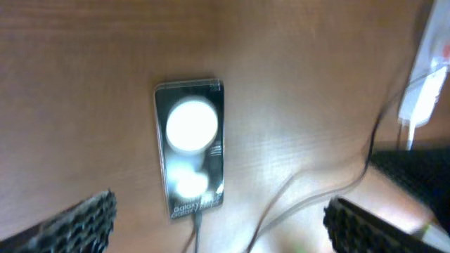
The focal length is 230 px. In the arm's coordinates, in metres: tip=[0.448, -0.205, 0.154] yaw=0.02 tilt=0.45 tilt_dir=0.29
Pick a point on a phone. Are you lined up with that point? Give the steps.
Phone: pixel (188, 99)
Going straight down, the gripper lands at: (160, 115)
Gap right in the picture: about 0.027 m
Gap up in the picture: about 0.014 m
Picture right, in the arm's axes = (cos(yaw), sin(yaw)) = (cos(0.02), sin(0.02)) = (1.000, 0.020)
Picture up, in the arm's axes = (-sin(yaw), cos(yaw)) = (-0.020, 1.000)
Move = gap right * picture right + gap up * picture up = 0.027 * (1.000, 0.020) + 0.014 * (-0.020, 1.000) = (0.027, 0.015) m
New position = tip + move = (0.448, -0.205) + (0.027, 0.015) = (0.475, -0.190) m
Distance to move = sqrt(0.027^2 + 0.015^2) = 0.031 m
Lined up (within 0.02 m)? 0.031 >= 0.02, so no
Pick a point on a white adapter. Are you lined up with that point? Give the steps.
White adapter: pixel (432, 63)
Going straight down, the gripper lands at: (160, 115)
Gap right in the picture: about 0.419 m
Gap up in the picture: about 0.044 m
Picture right, in the arm's axes = (cos(yaw), sin(yaw)) = (cos(0.02), sin(0.02)) = (1.000, 0.020)
Picture up, in the arm's axes = (-sin(yaw), cos(yaw)) = (-0.020, 1.000)
Move = gap right * picture right + gap up * picture up = 0.419 * (1.000, 0.020) + 0.044 * (-0.020, 1.000) = (0.418, 0.052) m
New position = tip + move = (0.448, -0.205) + (0.418, 0.052) = (0.866, -0.153) m
Distance to move = sqrt(0.418^2 + 0.052^2) = 0.421 m
Lined up (within 0.02 m)? 0.421 >= 0.02, so no
